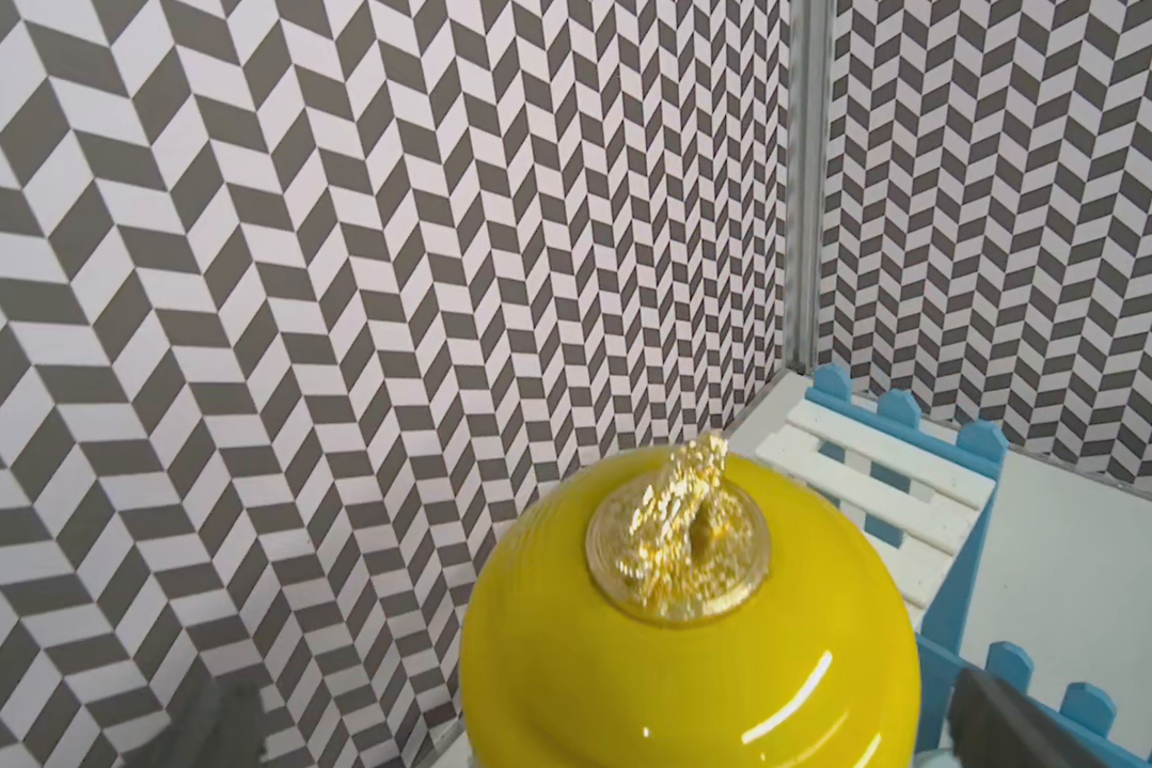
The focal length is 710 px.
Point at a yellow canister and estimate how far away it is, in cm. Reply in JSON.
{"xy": [684, 709], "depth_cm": 16.1}
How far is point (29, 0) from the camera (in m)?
0.277
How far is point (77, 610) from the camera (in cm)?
34.0
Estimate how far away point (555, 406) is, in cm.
58.8
